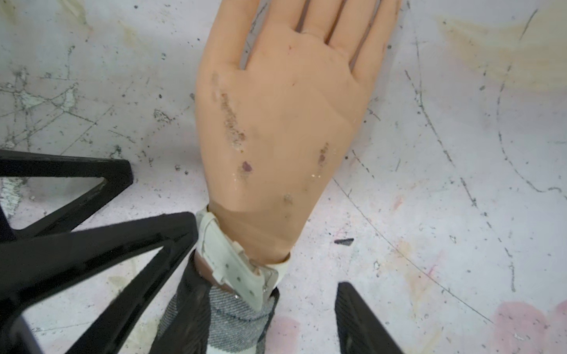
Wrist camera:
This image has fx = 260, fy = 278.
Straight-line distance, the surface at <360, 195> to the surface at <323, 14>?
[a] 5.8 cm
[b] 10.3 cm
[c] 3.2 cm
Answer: [b]
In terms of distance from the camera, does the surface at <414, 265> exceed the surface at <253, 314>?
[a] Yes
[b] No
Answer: [a]
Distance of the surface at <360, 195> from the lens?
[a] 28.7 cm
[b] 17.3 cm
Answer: [b]
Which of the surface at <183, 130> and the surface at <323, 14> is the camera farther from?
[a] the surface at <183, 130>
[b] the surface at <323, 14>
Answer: [a]
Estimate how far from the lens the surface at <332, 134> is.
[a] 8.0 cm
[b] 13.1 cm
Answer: [b]
